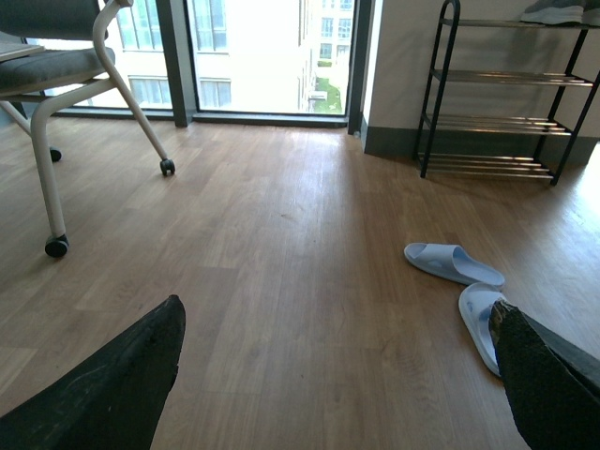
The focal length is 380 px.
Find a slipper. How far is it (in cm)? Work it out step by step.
Position in the image: (448, 262)
Edges: (406, 247), (503, 278)
Span in pixels = sqrt((503 - 406)^2 + (278 - 247)^2) = 102 px
True span ≈ 22.4 cm
Distance = focal length * true span / span in pixels = 380 * 22.4 / 102 = 83.5 cm
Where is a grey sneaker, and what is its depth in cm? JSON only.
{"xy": [557, 14], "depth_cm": 102.9}
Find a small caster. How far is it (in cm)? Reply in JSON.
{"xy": [57, 246], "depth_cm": 90.7}
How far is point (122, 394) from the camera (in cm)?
7.0
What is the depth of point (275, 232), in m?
1.036
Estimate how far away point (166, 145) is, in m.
1.605
